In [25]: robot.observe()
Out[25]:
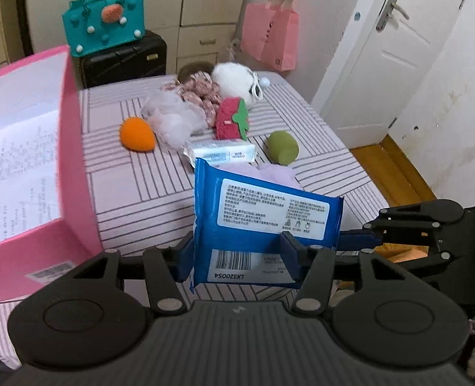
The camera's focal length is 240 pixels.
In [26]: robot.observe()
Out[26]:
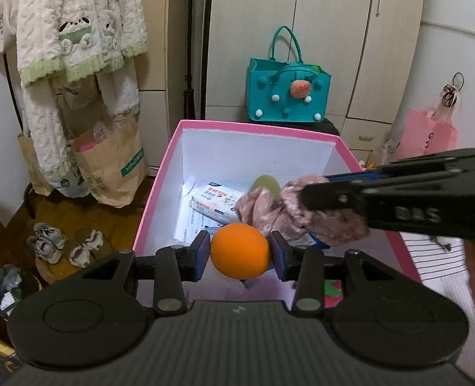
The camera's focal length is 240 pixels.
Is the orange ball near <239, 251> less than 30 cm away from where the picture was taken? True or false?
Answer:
true
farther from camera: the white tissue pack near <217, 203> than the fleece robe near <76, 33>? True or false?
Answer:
false
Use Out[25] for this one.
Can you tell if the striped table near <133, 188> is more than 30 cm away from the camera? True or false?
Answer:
false
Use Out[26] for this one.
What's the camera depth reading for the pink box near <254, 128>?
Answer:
around 27.3 cm
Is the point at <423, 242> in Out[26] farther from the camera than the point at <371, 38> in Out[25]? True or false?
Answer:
false
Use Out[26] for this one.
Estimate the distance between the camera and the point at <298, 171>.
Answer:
around 31.2 cm
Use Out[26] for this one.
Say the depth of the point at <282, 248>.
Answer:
around 11.7 cm
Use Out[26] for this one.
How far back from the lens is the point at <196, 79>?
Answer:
around 103.7 cm
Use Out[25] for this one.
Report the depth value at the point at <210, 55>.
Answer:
around 116.0 cm
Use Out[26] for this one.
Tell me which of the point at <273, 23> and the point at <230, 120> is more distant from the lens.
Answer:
the point at <230, 120>
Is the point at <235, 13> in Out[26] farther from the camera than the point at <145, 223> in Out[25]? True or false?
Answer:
true
